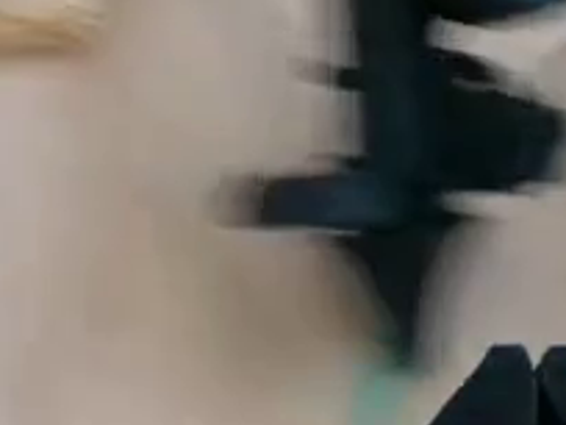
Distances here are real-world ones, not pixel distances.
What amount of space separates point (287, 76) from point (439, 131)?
151mm

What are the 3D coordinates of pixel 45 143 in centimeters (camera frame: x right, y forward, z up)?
(-11.0, 45.4, 3.3)

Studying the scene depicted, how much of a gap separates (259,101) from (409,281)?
15.2 cm

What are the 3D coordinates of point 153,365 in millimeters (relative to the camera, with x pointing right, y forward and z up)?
(-54, 406, -67)

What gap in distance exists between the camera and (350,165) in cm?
37.4

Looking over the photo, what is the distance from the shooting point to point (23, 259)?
419 mm

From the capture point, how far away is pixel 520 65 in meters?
0.58

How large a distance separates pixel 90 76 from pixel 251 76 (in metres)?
0.09

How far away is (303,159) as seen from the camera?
488 millimetres

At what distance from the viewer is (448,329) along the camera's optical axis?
45.0 centimetres

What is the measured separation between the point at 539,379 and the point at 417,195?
301mm

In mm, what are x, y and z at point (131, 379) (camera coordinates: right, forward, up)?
(-62, 401, -72)

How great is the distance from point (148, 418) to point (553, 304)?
0.22 m

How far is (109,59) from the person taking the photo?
492 millimetres

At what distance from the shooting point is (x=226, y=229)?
0.45m

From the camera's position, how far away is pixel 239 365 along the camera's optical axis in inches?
16.32

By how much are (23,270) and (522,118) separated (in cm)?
22.8

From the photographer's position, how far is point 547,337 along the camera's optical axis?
46.3 cm
